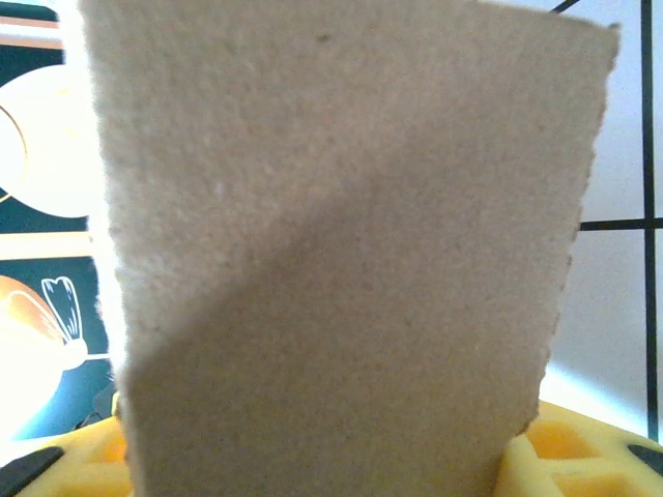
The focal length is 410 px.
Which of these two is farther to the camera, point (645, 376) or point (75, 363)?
point (75, 363)

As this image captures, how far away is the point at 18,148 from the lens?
2.149 feet

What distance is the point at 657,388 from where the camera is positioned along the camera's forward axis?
153 millimetres

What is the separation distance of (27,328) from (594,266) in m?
0.758

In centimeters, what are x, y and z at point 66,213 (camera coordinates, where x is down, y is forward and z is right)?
(-6.5, 67.7, -44.1)

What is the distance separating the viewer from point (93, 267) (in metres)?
0.687

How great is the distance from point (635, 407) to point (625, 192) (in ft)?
0.282

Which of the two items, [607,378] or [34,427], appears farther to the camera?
[34,427]

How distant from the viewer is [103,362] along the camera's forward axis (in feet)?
2.221

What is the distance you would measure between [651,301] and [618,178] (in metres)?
0.050

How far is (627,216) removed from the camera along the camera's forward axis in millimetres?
161

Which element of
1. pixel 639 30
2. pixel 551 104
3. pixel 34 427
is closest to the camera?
pixel 551 104

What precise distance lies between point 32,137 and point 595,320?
80.8 cm

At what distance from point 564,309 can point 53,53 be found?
837 millimetres

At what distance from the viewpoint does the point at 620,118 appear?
0.162 m

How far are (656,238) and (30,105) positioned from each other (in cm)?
83.7

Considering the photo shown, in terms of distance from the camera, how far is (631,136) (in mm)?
158

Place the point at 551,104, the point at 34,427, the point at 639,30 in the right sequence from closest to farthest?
1. the point at 551,104
2. the point at 639,30
3. the point at 34,427

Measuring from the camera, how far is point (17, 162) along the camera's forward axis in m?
0.653

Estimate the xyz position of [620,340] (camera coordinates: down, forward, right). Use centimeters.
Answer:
(3.6, 16.7, 11.9)

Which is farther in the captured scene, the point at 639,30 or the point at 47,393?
the point at 47,393

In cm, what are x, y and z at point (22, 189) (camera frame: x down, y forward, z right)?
(-10.1, 65.2, -49.7)

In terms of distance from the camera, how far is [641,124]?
0.504 feet
